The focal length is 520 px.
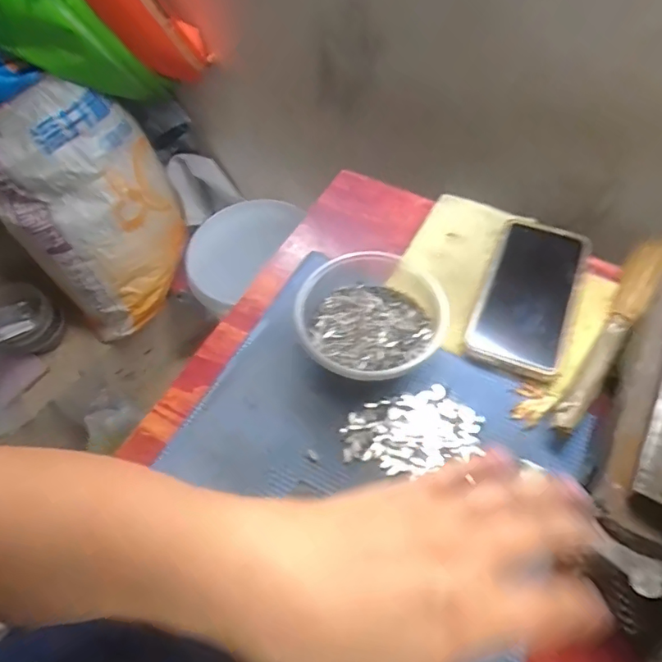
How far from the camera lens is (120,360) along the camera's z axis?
1.125 metres

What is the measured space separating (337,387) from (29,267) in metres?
0.875

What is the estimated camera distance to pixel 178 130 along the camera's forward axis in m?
1.132

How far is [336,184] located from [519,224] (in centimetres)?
19.5

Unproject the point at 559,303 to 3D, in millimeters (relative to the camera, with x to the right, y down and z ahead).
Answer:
(193, -24, 437)

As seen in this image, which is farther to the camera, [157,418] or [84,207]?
[84,207]

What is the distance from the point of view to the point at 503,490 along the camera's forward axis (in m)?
0.233

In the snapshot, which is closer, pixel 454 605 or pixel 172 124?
pixel 454 605

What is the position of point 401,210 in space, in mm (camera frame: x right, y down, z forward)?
(72, -124, 530)

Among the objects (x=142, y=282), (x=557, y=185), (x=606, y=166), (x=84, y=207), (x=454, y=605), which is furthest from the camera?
(x=142, y=282)

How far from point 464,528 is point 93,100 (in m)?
1.008

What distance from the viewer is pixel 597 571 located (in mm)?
331

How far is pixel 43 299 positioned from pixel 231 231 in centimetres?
40.4

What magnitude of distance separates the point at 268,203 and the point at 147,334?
39.1 centimetres

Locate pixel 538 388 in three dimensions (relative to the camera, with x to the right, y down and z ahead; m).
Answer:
(0.162, 0.045, 0.403)

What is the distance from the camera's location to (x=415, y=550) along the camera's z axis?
8.10 inches

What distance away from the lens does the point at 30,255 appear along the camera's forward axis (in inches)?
38.94

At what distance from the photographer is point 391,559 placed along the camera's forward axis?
0.201 metres

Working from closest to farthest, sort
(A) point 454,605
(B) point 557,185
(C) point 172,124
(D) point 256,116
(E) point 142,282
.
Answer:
(A) point 454,605 < (B) point 557,185 < (E) point 142,282 < (C) point 172,124 < (D) point 256,116

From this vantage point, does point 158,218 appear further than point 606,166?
Yes

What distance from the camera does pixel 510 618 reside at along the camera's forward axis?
0.647ft

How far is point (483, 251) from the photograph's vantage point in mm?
484

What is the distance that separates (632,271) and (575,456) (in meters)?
0.190
